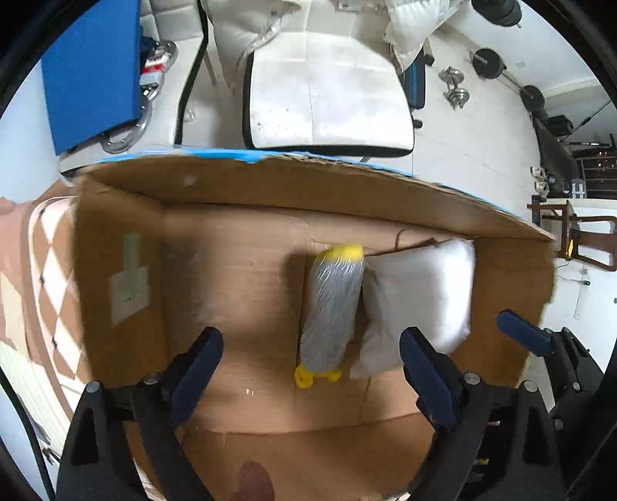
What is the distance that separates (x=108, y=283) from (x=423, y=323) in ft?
0.719

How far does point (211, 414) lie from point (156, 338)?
11.3 cm

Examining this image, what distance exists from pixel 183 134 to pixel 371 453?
1130 mm

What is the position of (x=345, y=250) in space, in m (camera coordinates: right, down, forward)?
(0.021, -0.007, 0.141)

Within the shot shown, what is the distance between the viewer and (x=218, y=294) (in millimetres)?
192

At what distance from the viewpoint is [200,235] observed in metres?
0.180

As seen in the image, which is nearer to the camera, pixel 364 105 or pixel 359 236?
pixel 359 236

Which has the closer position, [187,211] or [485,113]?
[187,211]

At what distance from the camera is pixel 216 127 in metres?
0.806

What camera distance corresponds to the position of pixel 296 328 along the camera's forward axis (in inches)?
8.20

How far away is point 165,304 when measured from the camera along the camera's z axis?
178 mm

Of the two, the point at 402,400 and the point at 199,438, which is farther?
the point at 402,400

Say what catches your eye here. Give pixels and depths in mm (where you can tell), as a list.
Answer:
- blue board [93,69]
- open cardboard box [270,185]: 116 mm
- checkered cloth [46,270]
- white padded chair [328,89]: 486 mm
- white pillow pack [420,301]: 164 mm

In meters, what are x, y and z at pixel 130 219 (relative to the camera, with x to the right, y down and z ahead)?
(-0.115, -0.027, 0.117)

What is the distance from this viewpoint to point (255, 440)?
0.663 ft

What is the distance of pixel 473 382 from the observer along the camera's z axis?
8.2 cm

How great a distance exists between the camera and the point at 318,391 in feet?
0.732

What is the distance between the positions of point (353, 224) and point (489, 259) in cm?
16.4
